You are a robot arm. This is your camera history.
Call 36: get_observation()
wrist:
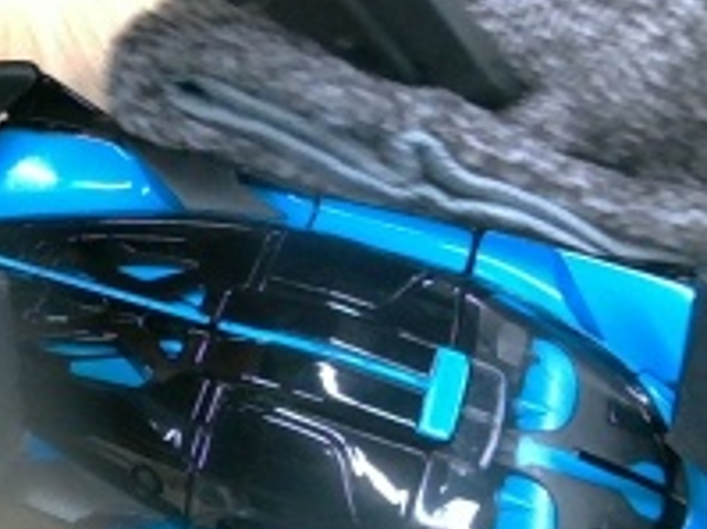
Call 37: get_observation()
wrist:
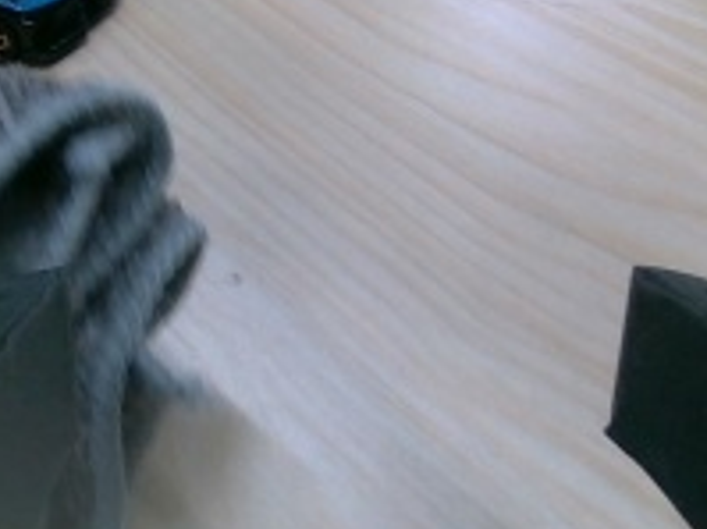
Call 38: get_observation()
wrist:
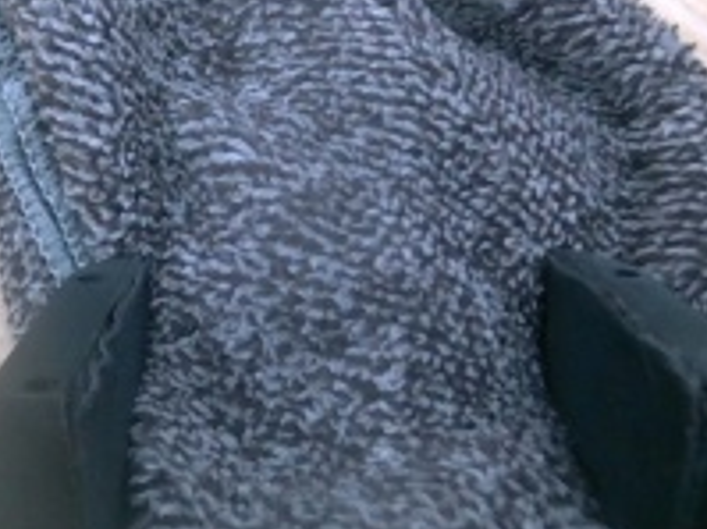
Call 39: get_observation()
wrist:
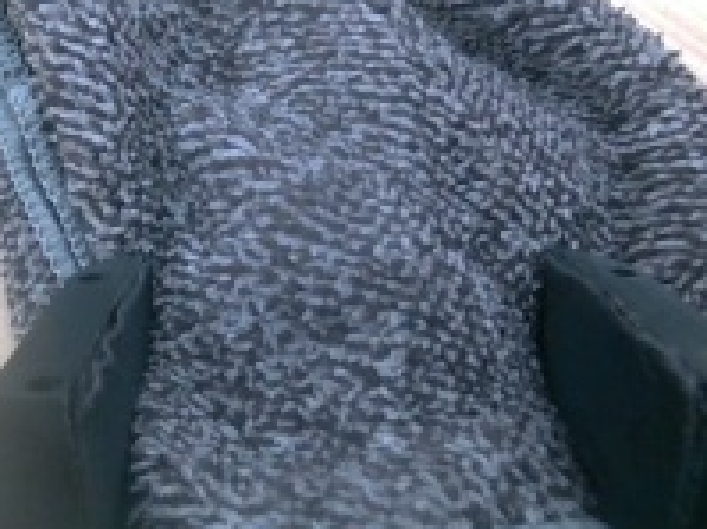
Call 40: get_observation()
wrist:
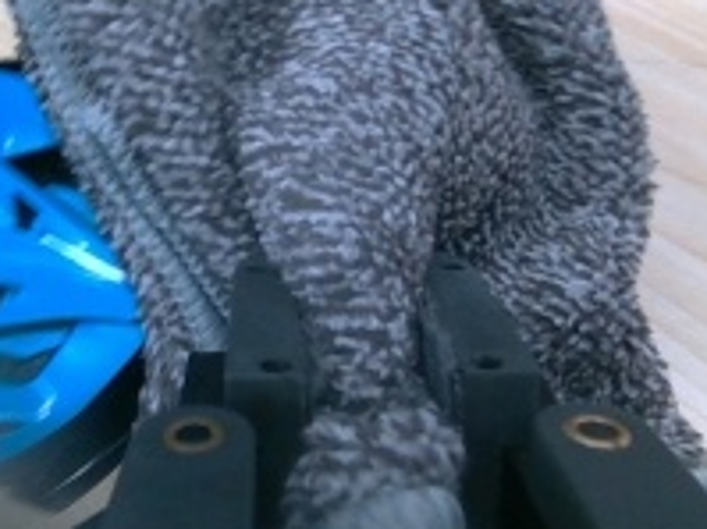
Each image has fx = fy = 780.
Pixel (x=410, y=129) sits 9.4 cm from the camera.
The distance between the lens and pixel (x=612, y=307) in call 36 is 11.3 cm.
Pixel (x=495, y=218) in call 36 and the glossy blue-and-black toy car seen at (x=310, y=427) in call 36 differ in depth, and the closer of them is the glossy blue-and-black toy car seen at (x=310, y=427) in call 36.
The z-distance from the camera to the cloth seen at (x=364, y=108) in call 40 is 9.3 cm.
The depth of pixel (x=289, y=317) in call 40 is 8.3 cm.
